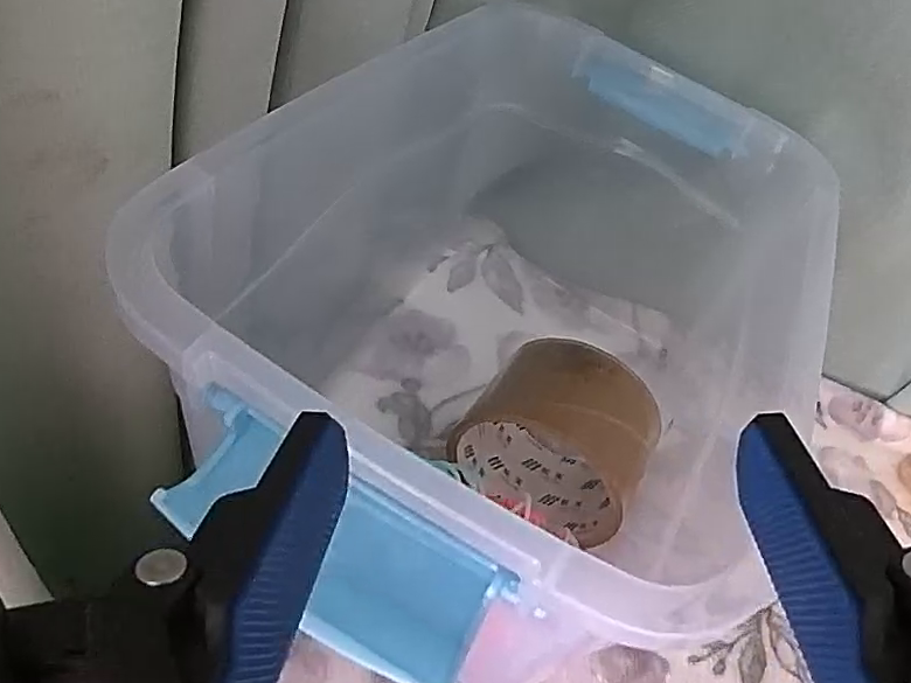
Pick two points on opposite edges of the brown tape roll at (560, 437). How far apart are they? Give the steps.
Physical span ≈ 7.9 cm
Edges: (484, 390), (643, 478)
Span in pixels = sqrt((643 - 484)^2 + (478 - 390)^2) = 182 px
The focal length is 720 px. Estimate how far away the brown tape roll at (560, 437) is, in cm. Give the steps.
Distance = focal length * physical span / span in pixels = 720 * 7.9 / 182 = 31.3 cm
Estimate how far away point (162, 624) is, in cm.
6.5
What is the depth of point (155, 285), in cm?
17.3
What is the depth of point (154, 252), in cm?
18.5
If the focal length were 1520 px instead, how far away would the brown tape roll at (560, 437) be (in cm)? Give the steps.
Distance = focal length * physical span / span in pixels = 1520 * 7.9 / 182 = 66.0 cm
